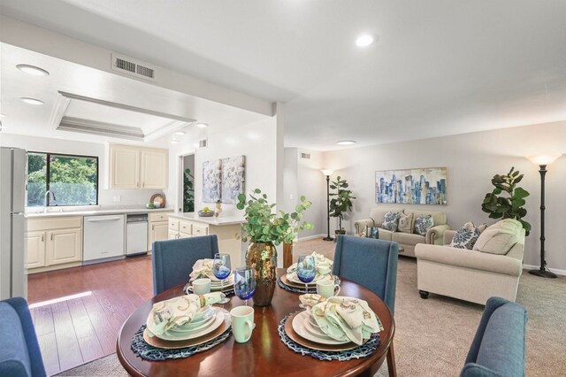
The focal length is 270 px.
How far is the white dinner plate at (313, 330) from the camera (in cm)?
98.9
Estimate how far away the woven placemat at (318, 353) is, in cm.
89.7
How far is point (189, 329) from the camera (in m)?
0.946
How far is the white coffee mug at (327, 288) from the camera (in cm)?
131.4
